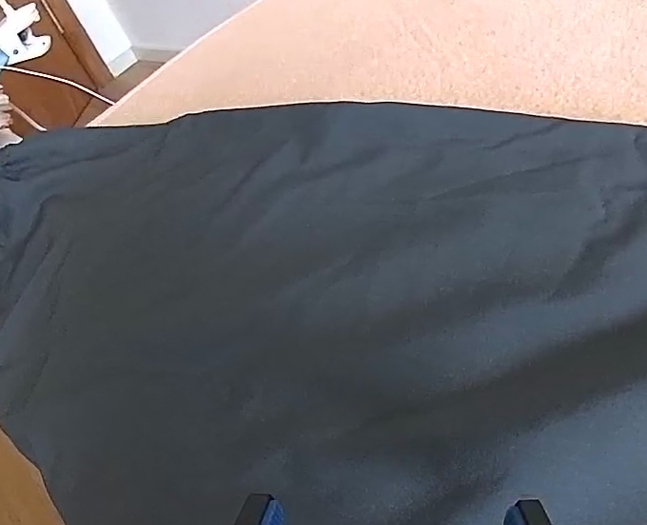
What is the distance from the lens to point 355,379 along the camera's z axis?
183 millimetres

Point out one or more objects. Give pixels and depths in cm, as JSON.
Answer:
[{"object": "peach bed cover", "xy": [621, 21], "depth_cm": 29.7}]

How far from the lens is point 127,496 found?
185 mm

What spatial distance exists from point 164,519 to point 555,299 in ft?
0.475

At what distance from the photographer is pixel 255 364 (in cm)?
20.3

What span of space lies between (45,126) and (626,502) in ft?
5.459

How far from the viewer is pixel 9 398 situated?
9.84 inches

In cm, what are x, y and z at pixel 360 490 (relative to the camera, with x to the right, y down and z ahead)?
(1.0, 6.4, 15.6)

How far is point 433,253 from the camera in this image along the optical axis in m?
0.208

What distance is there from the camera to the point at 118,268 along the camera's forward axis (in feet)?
0.898

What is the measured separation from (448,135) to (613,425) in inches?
5.73

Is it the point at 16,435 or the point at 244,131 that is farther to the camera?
the point at 244,131

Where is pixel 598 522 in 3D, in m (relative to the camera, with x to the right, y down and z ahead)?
(0.068, 0.063, 0.124)

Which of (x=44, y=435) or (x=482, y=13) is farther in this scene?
(x=482, y=13)

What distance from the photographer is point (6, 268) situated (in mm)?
328

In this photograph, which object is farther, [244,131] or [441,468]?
[244,131]

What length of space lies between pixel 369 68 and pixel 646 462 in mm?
276

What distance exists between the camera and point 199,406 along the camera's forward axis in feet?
0.653
